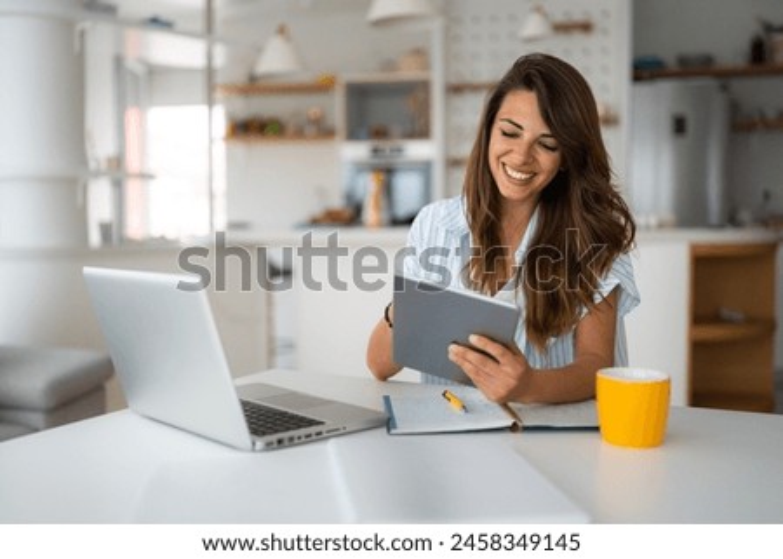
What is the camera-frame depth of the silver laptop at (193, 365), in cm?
110.6
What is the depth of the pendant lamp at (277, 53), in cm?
524.2
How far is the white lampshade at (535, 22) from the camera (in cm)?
519.9
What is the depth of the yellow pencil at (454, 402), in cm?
125.2
